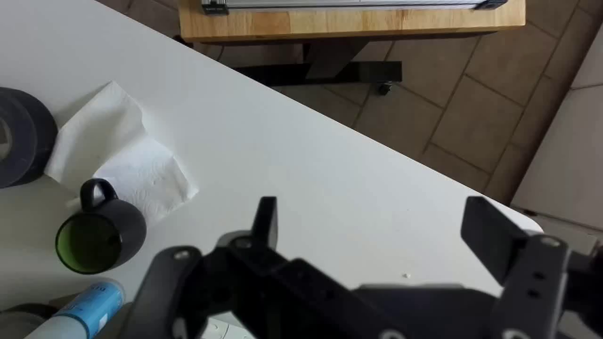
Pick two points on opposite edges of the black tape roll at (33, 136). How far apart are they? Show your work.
Physical span ~ 13.9 cm
Opposite edges: (28, 93), (28, 182)
Span in the image = 182 - 93 = 89 px
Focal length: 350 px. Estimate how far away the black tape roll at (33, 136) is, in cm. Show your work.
Depth = focal length * physical span / span in the image = 350 * 13.9 / 89 = 54.7 cm
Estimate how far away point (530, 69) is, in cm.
146.2
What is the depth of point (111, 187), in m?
0.55
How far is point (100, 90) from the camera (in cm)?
56.5
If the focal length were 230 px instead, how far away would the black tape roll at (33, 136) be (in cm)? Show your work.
Depth = focal length * physical span / span in the image = 230 * 13.9 / 89 = 35.9 cm
